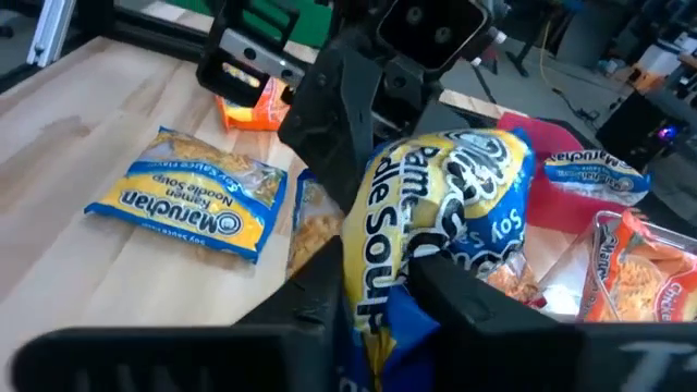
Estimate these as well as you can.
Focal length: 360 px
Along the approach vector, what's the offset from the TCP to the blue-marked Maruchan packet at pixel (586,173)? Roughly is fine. ~0.32 m
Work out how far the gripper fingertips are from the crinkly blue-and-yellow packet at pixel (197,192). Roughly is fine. ~0.23 m
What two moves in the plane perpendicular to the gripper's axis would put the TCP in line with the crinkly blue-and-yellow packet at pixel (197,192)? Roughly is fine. left 0.14 m, down 0.05 m
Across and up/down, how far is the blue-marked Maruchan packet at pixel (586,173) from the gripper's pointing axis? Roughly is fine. right 0.28 m, down 0.07 m
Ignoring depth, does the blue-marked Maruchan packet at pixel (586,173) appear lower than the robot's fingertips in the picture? no
